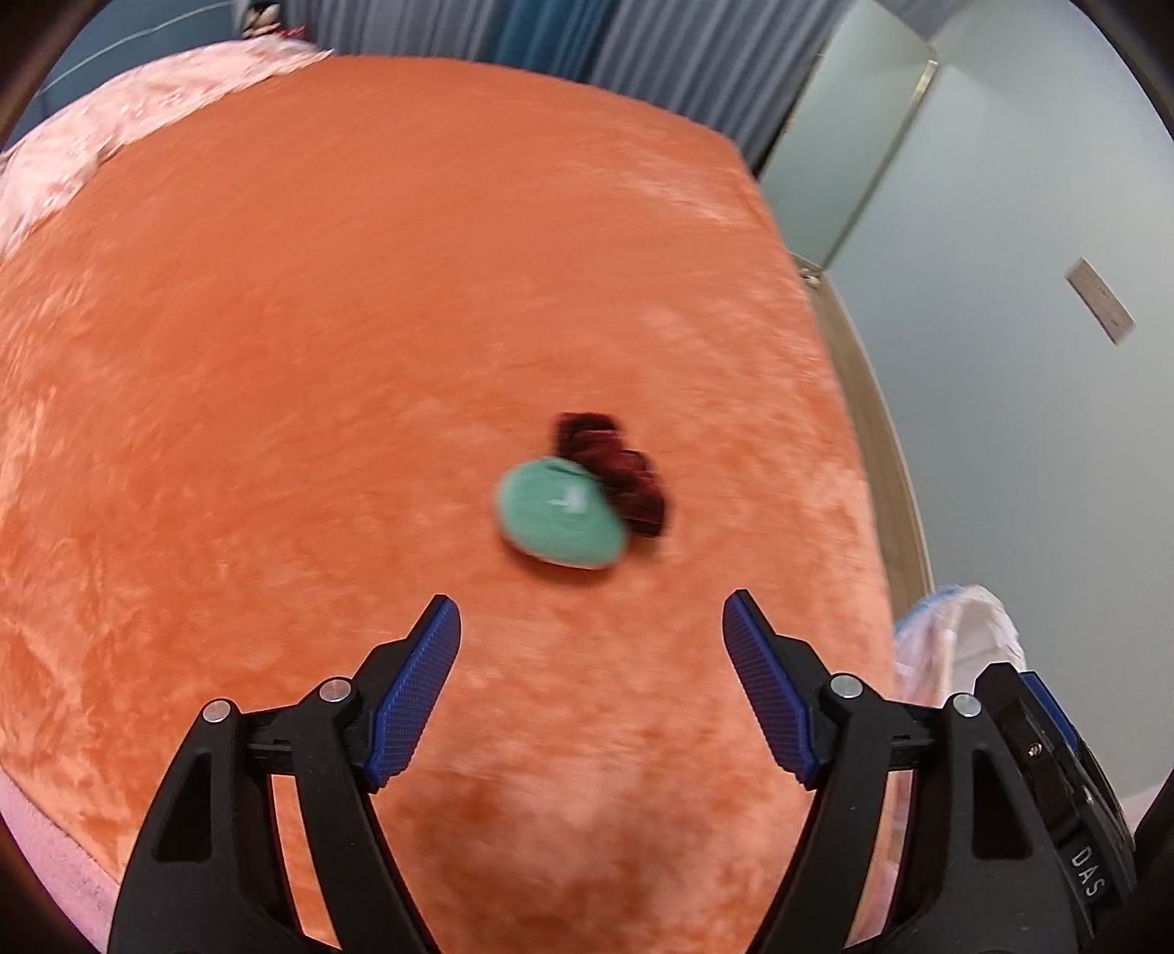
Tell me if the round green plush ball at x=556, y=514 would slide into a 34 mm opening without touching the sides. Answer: No
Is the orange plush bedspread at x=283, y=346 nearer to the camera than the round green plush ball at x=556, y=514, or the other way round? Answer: The round green plush ball, I think.
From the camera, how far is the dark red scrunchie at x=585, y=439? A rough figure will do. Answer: 10 in or so.
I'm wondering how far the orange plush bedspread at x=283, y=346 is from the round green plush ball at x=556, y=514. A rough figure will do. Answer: The distance is about 9 in.
